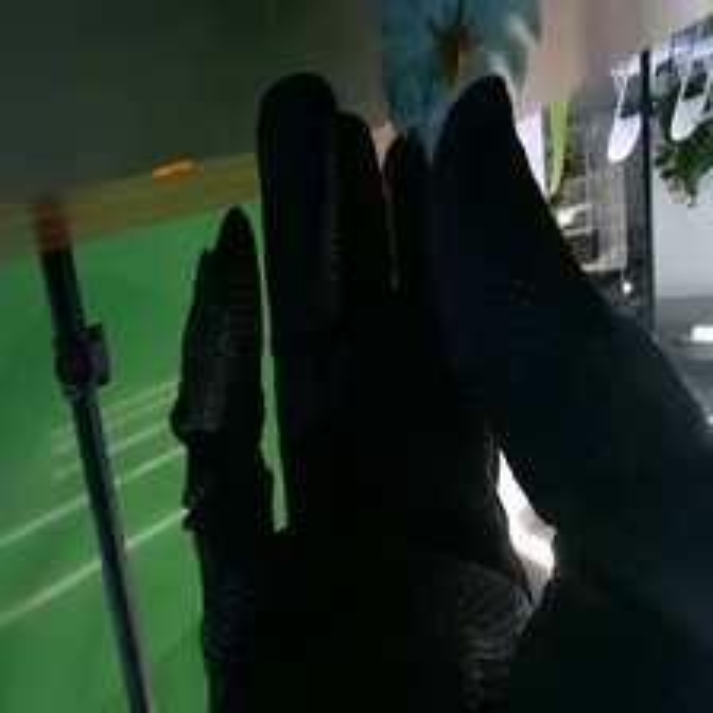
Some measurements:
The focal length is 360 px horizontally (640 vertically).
The z-distance from the camera to point <116, 603> is 330 millimeters.
From point <62, 249> to point <116, 603> it is 183 millimeters.
As far as I can tell, point <62, 249> is 299 millimeters from the camera.
